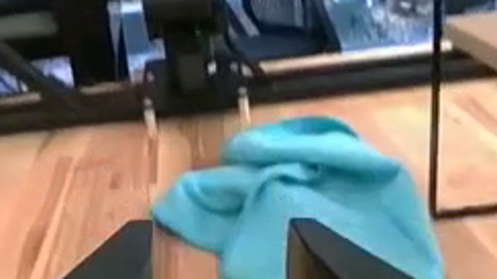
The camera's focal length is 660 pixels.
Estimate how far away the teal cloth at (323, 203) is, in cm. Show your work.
Physical size ≈ 20.0 cm
Opposite edges: (153, 208), (420, 201)
Size in the image = √((420 - 153)² + (208 - 201)²) = 267 px
Depth = focal length · physical size / size in the image = 660 · 20.0 / 267 = 49.4 cm
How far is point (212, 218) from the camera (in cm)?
50.6
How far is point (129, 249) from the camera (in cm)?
9.1
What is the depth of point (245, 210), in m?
0.480
